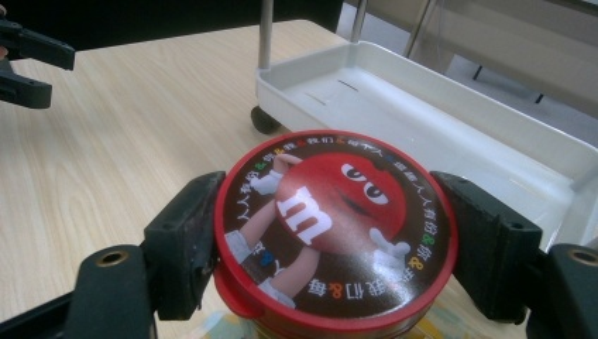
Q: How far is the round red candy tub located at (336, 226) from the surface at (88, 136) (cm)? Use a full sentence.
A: The estimated distance from the surface at (88, 136) to the round red candy tub located at (336, 226) is 35.0 centimeters.
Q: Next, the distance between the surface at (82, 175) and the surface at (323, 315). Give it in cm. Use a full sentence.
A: The surface at (323, 315) lies at a distance from the surface at (82, 175) of about 31.1 centimeters.
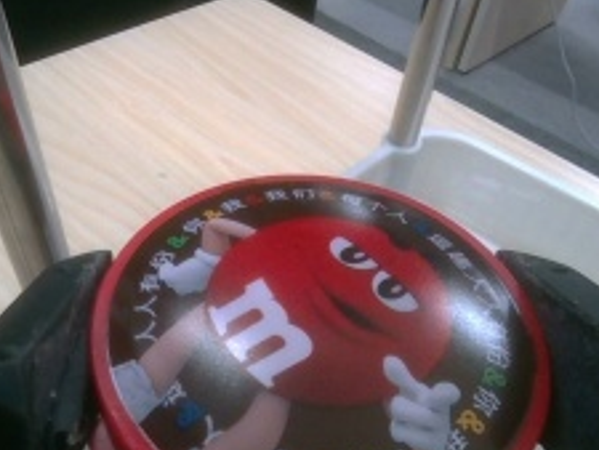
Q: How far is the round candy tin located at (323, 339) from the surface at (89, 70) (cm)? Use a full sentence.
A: The estimated distance from the surface at (89, 70) to the round candy tin located at (323, 339) is 37.5 centimeters.
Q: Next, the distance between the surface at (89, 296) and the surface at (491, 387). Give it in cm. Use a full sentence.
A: The surface at (491, 387) lies at a distance from the surface at (89, 296) of about 5.8 centimeters.
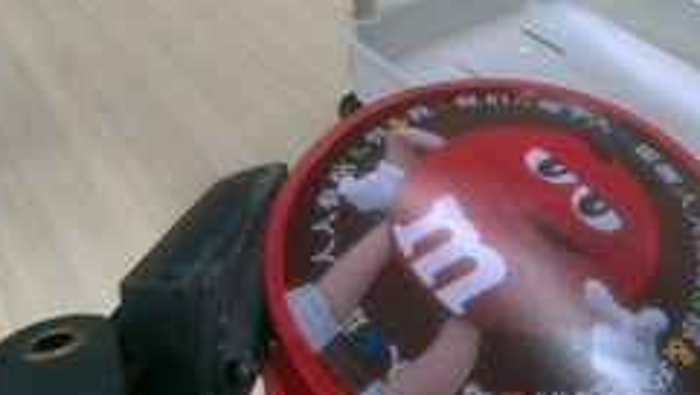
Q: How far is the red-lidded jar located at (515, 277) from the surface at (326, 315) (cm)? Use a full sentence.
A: The estimated distance from the surface at (326, 315) to the red-lidded jar located at (515, 277) is 2.4 centimeters.
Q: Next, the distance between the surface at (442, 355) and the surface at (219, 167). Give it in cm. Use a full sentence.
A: The surface at (219, 167) lies at a distance from the surface at (442, 355) of about 29.4 centimeters.
